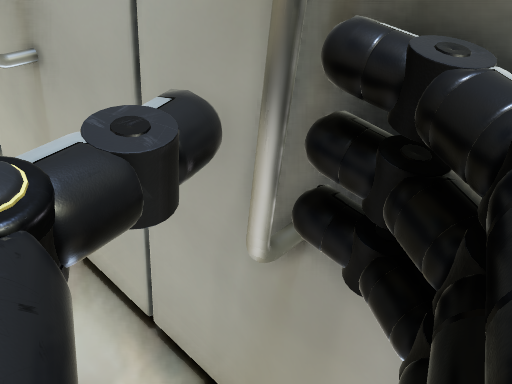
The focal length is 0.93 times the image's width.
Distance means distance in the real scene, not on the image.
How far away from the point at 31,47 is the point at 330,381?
0.998 ft

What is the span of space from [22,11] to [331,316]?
0.959ft

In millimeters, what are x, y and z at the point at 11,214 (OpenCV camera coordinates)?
(-48, 4, 95)

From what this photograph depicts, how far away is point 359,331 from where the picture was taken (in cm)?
22.5

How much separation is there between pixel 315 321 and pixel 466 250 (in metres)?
0.15

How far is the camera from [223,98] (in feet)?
0.74

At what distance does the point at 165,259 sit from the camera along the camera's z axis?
0.34 metres

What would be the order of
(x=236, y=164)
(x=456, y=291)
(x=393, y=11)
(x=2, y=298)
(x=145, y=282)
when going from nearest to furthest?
1. (x=2, y=298)
2. (x=456, y=291)
3. (x=393, y=11)
4. (x=236, y=164)
5. (x=145, y=282)

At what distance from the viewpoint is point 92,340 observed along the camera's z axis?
0.40 meters

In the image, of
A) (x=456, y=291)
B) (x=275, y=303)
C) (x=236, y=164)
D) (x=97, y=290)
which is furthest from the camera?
(x=97, y=290)

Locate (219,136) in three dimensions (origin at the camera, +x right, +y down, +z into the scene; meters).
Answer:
(-0.011, -0.017, 0.151)

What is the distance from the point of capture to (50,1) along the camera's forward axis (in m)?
0.30

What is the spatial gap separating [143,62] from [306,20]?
0.376 feet

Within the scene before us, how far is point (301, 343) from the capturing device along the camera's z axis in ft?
0.86

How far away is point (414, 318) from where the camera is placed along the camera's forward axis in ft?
0.43

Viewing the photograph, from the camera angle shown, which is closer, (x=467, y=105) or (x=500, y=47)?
(x=467, y=105)

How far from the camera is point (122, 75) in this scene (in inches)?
11.00

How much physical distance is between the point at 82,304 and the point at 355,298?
0.29m

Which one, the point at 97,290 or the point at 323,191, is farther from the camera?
the point at 97,290

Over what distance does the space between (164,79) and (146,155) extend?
14.2 cm

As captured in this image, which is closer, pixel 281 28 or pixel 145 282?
pixel 281 28

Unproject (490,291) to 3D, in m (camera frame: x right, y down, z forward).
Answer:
(0.034, 0.015, 0.070)

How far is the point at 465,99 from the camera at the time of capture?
0.10 meters
